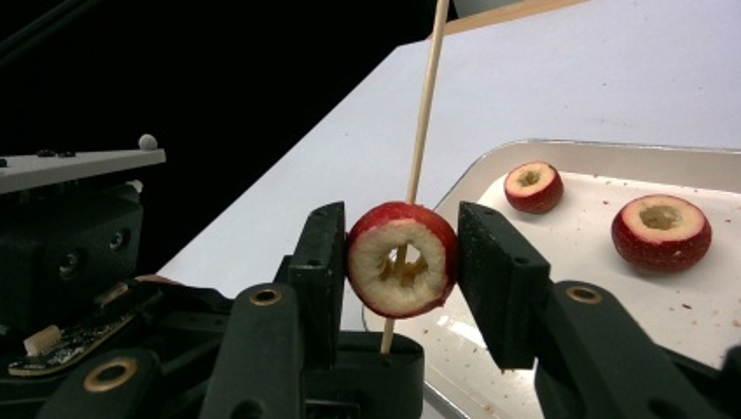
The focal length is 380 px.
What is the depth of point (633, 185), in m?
0.187
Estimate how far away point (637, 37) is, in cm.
27.5
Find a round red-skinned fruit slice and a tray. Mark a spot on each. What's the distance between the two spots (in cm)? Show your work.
Round red-skinned fruit slice: pixel (402, 292), depth ~ 8.1 cm
Tray: pixel (682, 304), depth ~ 14.0 cm
Offset in the image plane ~ 11.0 cm
Depth offset = 14.0 - 8.1 = 5.9 cm
Straight-line distance = sqrt(offset in the image plane**2 + depth offset**2) = sqrt(11.0**2 + 5.9**2) = 12.5 cm
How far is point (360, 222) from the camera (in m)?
0.086
